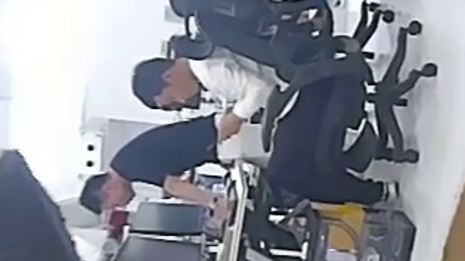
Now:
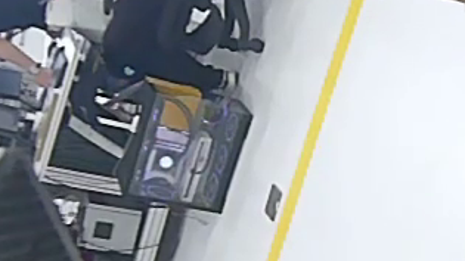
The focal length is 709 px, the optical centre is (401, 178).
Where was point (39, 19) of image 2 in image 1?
[212, 157]
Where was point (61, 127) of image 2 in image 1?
[239, 259]
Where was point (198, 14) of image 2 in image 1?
[352, 132]
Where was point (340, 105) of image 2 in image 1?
out of view
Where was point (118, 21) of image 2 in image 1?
[280, 150]
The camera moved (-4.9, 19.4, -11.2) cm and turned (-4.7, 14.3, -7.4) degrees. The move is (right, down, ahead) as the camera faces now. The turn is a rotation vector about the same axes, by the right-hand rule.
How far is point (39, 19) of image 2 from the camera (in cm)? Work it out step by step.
Same point in image 1: (212, 157)
Lens distortion: too large to triangulate
Depth ≈ 331.4 cm
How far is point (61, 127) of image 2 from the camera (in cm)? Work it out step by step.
Same point in image 1: (239, 259)
Lens distortion: too large to triangulate
Depth ≈ 302.1 cm
